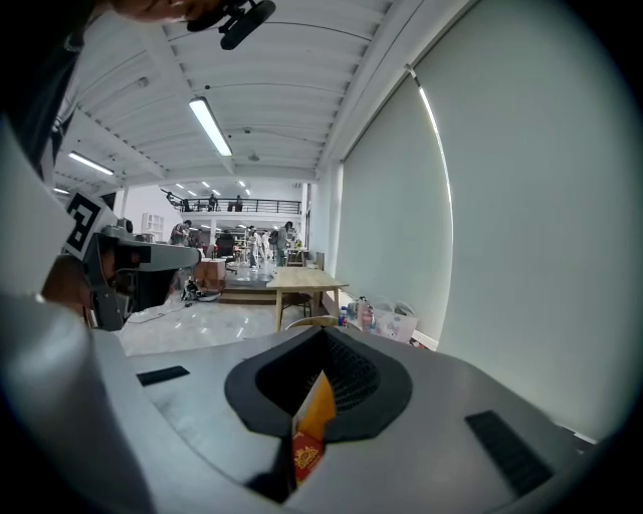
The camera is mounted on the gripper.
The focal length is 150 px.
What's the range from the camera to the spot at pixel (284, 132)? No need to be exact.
195 cm, roughly.
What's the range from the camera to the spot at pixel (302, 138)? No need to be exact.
213 cm, roughly.
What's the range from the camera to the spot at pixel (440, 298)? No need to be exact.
75 cm, roughly.
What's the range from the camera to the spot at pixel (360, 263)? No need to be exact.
172 cm, roughly.
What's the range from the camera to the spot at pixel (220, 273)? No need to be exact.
285 cm, roughly.
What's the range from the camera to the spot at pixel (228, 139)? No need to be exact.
194 cm, roughly.
